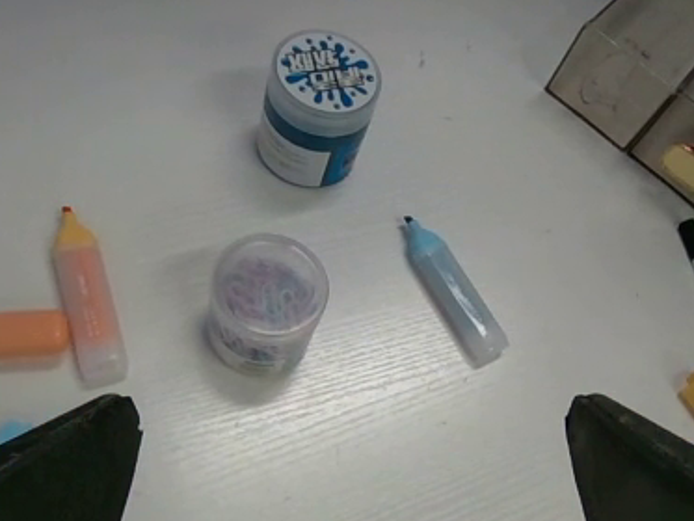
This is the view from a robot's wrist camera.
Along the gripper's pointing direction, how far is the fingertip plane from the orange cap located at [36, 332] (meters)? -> 0.142 meters
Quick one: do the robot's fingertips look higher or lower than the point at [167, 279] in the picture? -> lower
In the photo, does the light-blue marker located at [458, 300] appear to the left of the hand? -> no
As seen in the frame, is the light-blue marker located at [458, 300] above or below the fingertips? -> above
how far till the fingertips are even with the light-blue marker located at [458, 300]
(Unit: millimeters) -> 207 millimeters
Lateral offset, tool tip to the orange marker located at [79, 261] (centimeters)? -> 15.1 centimeters to the left
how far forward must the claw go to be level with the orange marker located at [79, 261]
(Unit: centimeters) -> 18.6 centimeters
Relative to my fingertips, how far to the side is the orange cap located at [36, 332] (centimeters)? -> 16.2 centimeters to the left
